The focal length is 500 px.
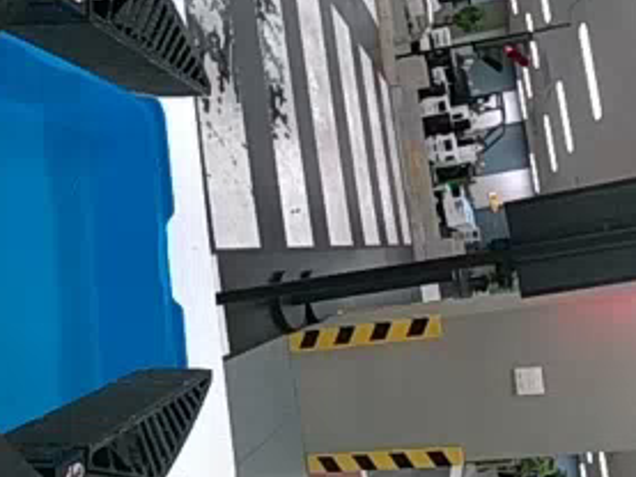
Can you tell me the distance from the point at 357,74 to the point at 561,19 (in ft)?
12.10

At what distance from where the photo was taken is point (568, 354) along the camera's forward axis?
2153mm

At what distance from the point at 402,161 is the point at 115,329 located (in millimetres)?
6757

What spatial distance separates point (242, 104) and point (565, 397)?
6.906 ft

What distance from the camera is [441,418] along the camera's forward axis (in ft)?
7.75

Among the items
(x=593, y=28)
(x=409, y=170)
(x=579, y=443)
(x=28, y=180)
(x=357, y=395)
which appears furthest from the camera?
(x=409, y=170)

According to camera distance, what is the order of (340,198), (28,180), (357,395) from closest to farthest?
(28,180), (357,395), (340,198)

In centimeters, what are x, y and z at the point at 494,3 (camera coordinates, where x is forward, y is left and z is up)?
(830.7, -310.0, 415.0)

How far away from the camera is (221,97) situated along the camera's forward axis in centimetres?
237.7

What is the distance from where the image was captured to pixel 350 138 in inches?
174.53

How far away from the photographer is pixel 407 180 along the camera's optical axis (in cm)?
719.2

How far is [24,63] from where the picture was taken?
395 millimetres

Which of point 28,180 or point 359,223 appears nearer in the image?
point 28,180

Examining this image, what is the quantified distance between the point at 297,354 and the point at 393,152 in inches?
169.55

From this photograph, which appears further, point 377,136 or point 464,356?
point 377,136

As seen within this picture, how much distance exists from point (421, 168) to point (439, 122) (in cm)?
125.2

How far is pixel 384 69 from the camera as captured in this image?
6.68 m

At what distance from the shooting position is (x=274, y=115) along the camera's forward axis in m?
2.92

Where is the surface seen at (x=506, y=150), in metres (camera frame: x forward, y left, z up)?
(8.662, -3.428, 1.614)

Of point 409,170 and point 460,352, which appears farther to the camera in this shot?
point 409,170

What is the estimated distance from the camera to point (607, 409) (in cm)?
209.4

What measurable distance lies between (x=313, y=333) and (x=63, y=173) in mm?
2227

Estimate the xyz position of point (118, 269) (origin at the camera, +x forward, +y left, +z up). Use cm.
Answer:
(48.8, 18.0, -2.8)
